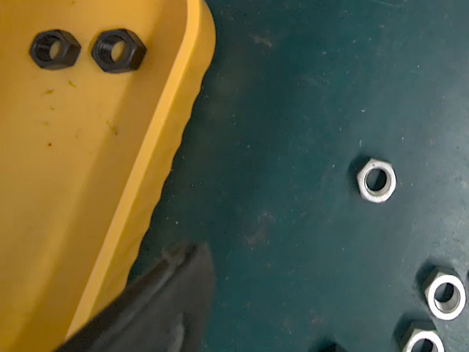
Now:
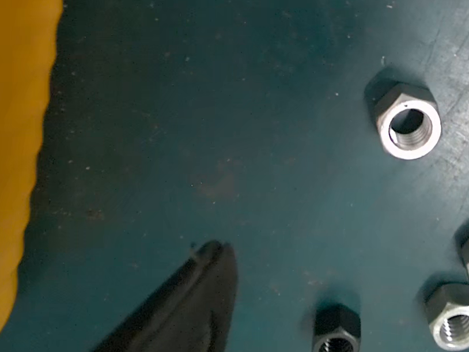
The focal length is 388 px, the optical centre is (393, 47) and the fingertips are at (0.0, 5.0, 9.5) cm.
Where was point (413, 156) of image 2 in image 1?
[381, 200]
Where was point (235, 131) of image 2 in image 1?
[271, 193]
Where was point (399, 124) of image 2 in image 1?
[372, 184]
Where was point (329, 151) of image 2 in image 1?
[328, 207]
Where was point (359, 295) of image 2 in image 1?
[349, 332]
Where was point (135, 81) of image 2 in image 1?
[217, 161]
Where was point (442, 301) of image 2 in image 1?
[411, 329]
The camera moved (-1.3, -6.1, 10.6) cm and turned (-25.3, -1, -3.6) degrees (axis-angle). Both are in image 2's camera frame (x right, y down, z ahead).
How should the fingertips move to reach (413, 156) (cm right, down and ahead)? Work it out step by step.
Match in image 1: (381, 200)
Lens distortion: small
With the camera's turn undone = (381, 200) rotated by (25.3, 1, 3.6) degrees = (385, 21)
Disparity in y = 21 − 156 = -135 px
Pixels from centre = 21 − 47 = -26 px
Depth = (focal length × move down − pixels from centre × move ahead) / disparity = (388 × (-6.1) − (-26) × 10.6) / (-135) = (-2366.8 − (-275.6)) / (-135) = -2091.2 / (-135) = 15.5 cm
Right of the camera ≈ 0.8 cm
Down from the camera ≈ 4.1 cm
From the fingertips = (right, down, depth) − fingertips = (0.8, 4.1, 15.5) − (0.0, 5.0, 9.5) = (0.8, -0.9, 6.0) cm
Between the fingers? no
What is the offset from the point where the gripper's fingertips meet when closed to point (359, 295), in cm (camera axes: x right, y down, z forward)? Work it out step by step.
Match in image 1: (349, 332)
Lens distortion: small
With the camera's turn undone = (349, 332) rotated by (25.3, 1, 3.6) degrees = (353, 120)
Disparity in y = 120 − 295 = -175 px
Pixels from centre = 120 − 47 = 73 px
Depth = (focal length × move down − pixels from centre × move ahead) / disparity = (388 × (-6.1) − 73 × 10.6) / (-175) = (-2366.8 − 773.8) / (-175) = -3140.6 / (-175) = 17.9 cm
Right of the camera ≈ -1.5 cm
Down from the camera ≈ 10.8 cm
From the fingertips = (right, down, depth) − fingertips = (-1.5, 10.8, 17.9) − (0.0, 5.0, 9.5) = (-1.5, 5.8, 8.4) cm
Between the fingers? no
